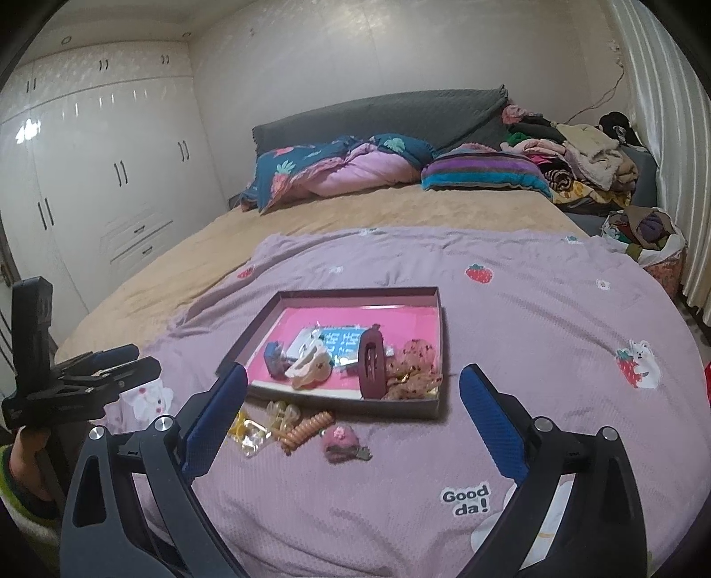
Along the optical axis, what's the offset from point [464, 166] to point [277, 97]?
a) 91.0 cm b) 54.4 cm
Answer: a) 91.0 cm
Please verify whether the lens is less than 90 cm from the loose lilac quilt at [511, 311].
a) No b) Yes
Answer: b) Yes
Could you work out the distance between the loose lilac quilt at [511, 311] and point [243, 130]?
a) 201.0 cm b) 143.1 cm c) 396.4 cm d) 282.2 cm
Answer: d) 282.2 cm
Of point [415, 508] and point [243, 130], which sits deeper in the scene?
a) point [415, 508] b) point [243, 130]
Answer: b) point [243, 130]
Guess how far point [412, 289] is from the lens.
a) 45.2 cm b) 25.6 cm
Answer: a) 45.2 cm
